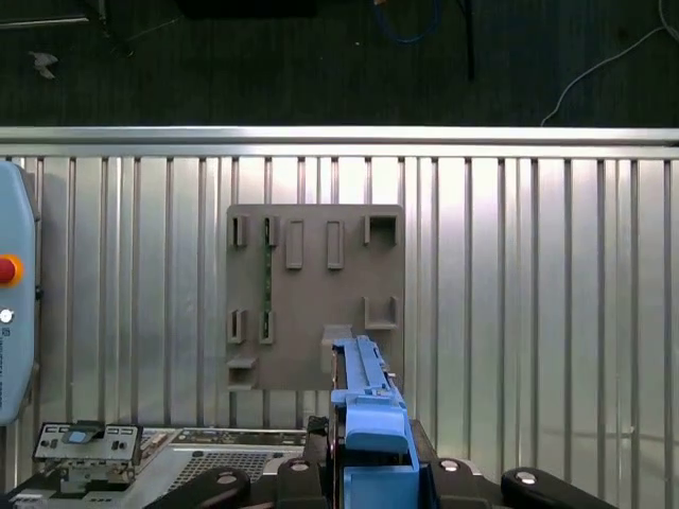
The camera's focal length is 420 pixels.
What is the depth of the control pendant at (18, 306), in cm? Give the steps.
Actual size ~ 27.4 cm
Edge pixels: (18, 167), (18, 413)
Size in the image = 413 - 167 = 246 px
Depth = focal length * actual size / size in the image = 420 * 27.4 / 246 = 46.8 cm
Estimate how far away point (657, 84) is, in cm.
131.6
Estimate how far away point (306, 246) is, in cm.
48.7
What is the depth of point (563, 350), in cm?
49.6
